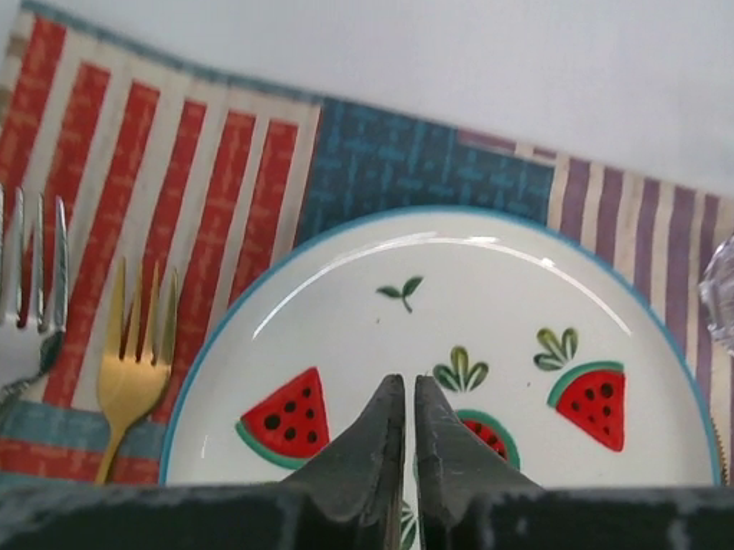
### The silver fork at [12, 355], left of the hand or right of it?
Left.

### Does the extended centerline of the gripper come within 3.8 cm of the plate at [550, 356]?
No.

### my fingertips and the gold fork at [132, 376], less than 26 cm apart?
Yes.

### Estimate the left/right move needed to align the gripper with the placemat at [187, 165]. Answer in cm.
Left by 9 cm.

